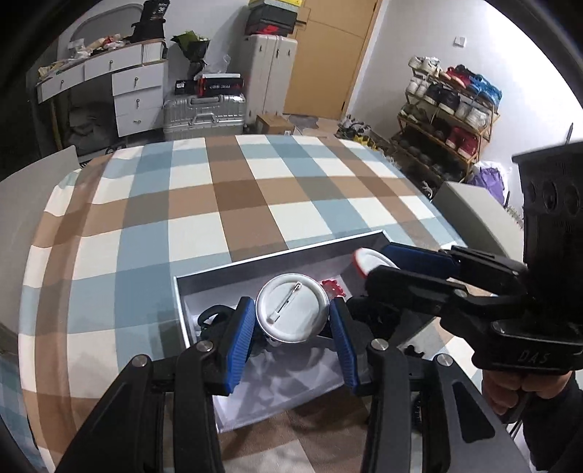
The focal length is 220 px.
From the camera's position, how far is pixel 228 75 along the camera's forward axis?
0.894m

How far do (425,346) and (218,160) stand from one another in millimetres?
391

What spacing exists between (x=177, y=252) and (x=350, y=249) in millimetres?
171

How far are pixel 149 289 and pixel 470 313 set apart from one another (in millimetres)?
235

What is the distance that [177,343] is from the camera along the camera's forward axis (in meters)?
0.155

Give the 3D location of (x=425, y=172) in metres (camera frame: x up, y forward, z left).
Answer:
(0.523, 1.276, -0.915)

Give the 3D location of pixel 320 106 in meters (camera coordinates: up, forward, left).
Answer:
(1.433, 1.910, -0.281)

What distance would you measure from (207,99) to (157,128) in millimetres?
461

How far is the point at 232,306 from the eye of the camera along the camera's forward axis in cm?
17.0

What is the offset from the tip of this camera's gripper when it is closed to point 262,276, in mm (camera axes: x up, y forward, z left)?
(14, 38, 22)

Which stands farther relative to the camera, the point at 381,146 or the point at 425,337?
the point at 381,146

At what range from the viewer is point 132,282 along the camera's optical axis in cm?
17.5

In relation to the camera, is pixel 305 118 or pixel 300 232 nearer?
pixel 300 232

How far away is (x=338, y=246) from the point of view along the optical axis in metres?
0.184

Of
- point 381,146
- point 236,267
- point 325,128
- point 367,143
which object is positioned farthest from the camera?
point 325,128

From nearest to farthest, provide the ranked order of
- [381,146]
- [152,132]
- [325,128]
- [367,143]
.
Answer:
[152,132]
[367,143]
[381,146]
[325,128]

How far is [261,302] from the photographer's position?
0.400 ft

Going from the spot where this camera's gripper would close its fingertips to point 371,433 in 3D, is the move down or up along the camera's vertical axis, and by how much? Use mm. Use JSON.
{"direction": "down", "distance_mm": 16}

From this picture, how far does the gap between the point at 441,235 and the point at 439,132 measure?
1213 mm

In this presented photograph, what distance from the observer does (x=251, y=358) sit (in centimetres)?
16.0

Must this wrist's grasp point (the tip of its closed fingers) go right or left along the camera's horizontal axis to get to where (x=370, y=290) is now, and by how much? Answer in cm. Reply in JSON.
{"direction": "right", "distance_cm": 4.0}

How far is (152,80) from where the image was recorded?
2.751ft

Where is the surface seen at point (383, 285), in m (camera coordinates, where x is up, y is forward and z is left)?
(-0.018, 0.104, -0.045)

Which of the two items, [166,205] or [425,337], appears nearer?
[425,337]

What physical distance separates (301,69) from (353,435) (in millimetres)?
2253

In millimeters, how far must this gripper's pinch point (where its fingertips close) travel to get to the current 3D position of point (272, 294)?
15

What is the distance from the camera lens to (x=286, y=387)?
0.492ft
